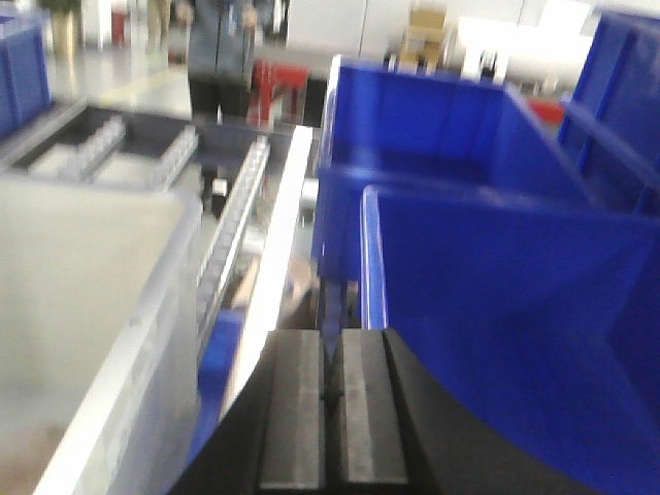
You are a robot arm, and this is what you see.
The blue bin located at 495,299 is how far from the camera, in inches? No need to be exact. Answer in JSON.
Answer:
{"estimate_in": 24}
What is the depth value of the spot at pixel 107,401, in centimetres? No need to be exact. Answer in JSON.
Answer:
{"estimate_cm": 25}
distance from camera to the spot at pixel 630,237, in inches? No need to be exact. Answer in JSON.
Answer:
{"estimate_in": 23}
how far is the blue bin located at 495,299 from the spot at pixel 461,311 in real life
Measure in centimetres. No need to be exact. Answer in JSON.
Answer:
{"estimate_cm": 4}
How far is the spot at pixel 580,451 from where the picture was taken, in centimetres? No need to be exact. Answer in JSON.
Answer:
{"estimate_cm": 50}
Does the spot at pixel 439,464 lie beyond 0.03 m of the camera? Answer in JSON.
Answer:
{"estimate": true}
